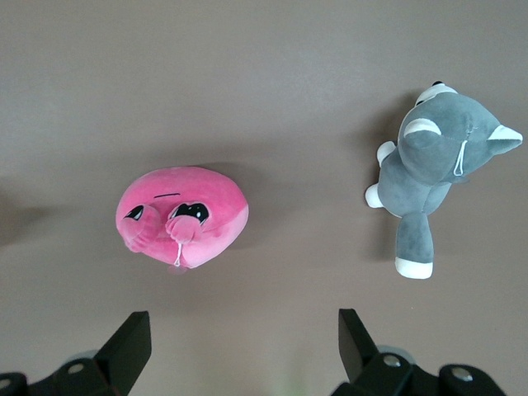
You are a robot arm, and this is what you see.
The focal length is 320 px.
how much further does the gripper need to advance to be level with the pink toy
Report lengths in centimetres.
around 20.6 cm

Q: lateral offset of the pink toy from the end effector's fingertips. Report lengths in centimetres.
left by 8.5 cm

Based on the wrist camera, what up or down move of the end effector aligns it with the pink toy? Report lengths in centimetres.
up by 1.8 cm

